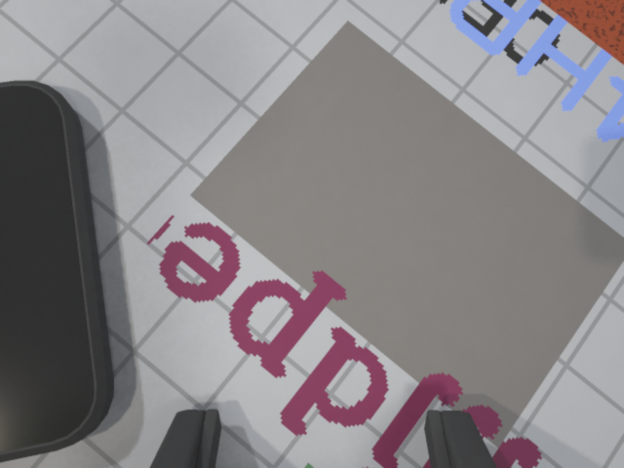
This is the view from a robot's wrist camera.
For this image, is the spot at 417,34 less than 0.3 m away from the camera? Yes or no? Yes.
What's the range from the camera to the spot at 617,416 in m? 0.117 m.
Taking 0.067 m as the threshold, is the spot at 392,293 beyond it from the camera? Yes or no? Yes.
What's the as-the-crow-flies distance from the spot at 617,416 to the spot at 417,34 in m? 0.096 m.
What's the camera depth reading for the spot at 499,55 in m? 0.131 m.
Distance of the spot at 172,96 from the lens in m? 0.121 m.
